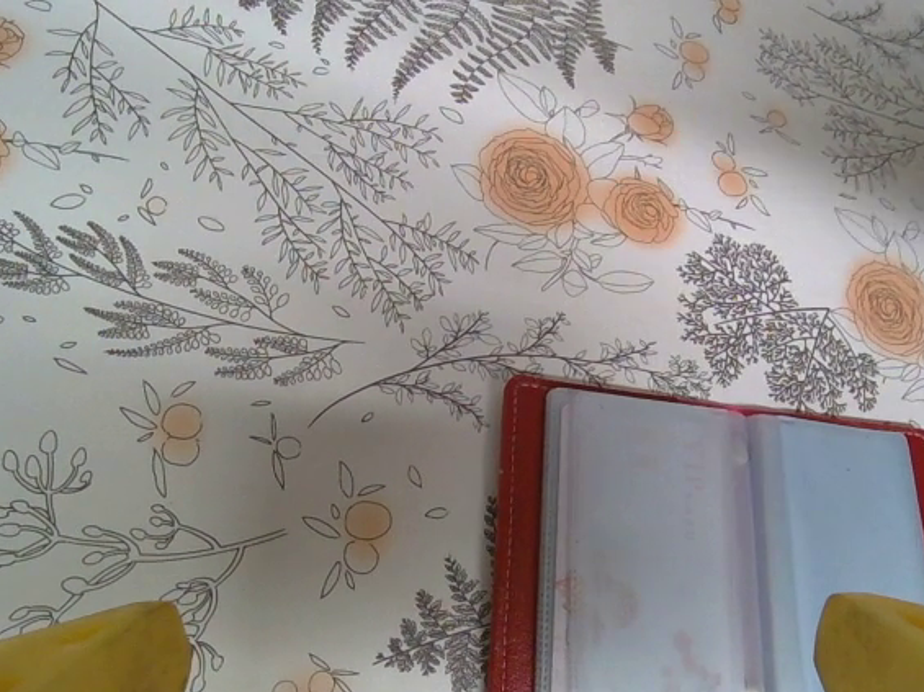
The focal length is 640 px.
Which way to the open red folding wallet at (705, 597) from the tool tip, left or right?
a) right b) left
a)
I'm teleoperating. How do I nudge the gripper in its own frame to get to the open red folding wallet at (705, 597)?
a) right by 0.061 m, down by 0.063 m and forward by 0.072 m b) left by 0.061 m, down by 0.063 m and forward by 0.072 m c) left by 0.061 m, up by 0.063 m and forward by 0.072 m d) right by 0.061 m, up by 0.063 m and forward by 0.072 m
a)
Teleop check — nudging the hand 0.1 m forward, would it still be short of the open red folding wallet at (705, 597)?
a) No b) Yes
a)
